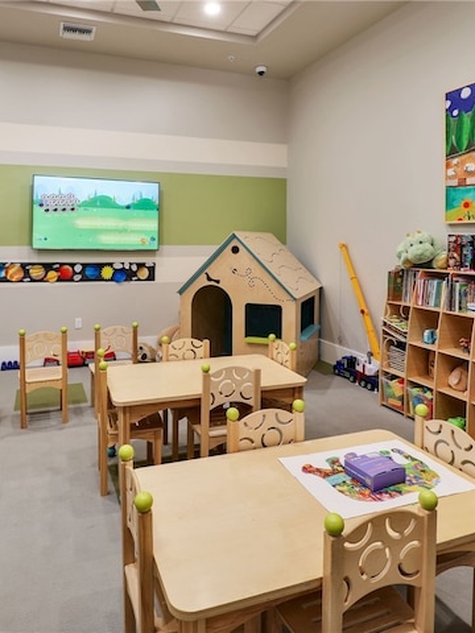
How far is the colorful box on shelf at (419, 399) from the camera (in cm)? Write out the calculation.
Edge pixels: (414, 384), (414, 415)
Actual size ≈ 23.1 cm
Size in the image = 415 − 384 = 31 px
Focal length ≈ 520 px
Depth = focal length × actual size / size in the image = 520 × 23.1 / 31 = 387.5 cm
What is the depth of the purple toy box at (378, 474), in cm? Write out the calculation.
Edge pixels: (345, 471), (406, 472)
Actual size ≈ 19.3 cm
Size in the image = √((406 − 345)² + (472 − 471)²) = 61 px
Depth = focal length × actual size / size in the image = 520 × 19.3 / 61 = 164.5 cm
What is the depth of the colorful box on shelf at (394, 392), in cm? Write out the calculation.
Edge pixels: (397, 376), (397, 411)
Actual size ≈ 28.6 cm
Size in the image = 411 − 376 = 35 px
Depth = focal length × actual size / size in the image = 520 × 28.6 / 35 = 424.9 cm
